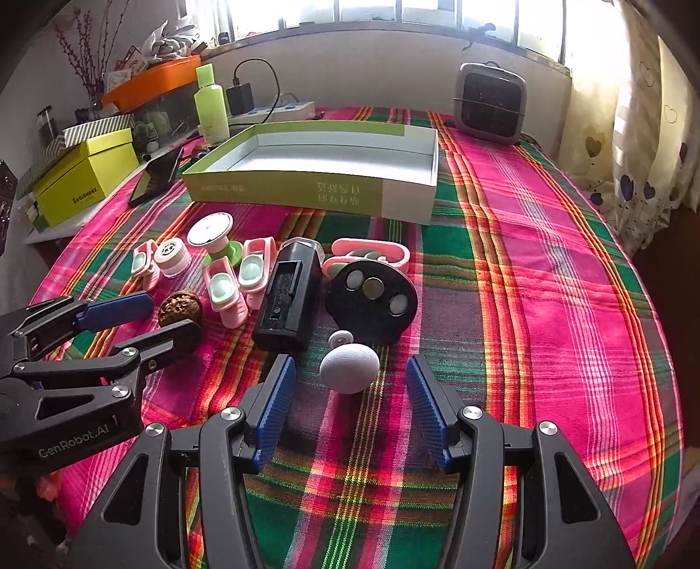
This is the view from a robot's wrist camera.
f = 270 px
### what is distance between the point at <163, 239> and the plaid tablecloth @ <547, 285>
0.323 m

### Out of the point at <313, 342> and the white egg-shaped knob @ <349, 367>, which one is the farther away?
the point at <313, 342>

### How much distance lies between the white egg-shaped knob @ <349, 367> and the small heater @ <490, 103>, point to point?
0.435 m

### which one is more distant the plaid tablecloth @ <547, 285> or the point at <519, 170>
the point at <519, 170>

